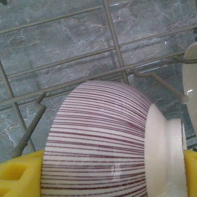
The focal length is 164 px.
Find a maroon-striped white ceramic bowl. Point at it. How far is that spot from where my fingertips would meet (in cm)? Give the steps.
Where the fingertips would meet: pixel (122, 156), depth ≈ 9.3 cm
Maroon-striped white ceramic bowl: pixel (95, 130), depth ≈ 7.7 cm
Ahead = object depth − fingertip depth = 7.7 − 9.3 = -1.6 cm
Right of the fingertips ≈ -1.3 cm
Down from the fingertips ≈ -1.9 cm
Distance = √(ahead² + right² + down²) = √((-1.6)² + (-1.3)² + (-1.9)²) = 2.8 cm
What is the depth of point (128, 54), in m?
0.195
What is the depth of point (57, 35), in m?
0.183
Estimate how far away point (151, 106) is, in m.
0.099
